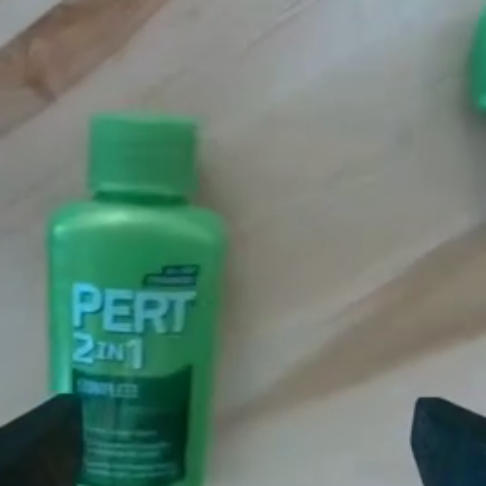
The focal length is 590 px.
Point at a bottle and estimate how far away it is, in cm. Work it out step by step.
Location: (135, 242)
Edges: (51, 329), (216, 329)
Apparent size = 216 − 51 = 165 px
Actual size ≈ 3.6 cm
Depth = focal length × actual size ÷ apparent size = 590 × 3.6 ÷ 165 = 12.9 cm
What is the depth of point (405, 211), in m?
0.142
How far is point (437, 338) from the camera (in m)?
0.153
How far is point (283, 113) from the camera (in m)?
0.135
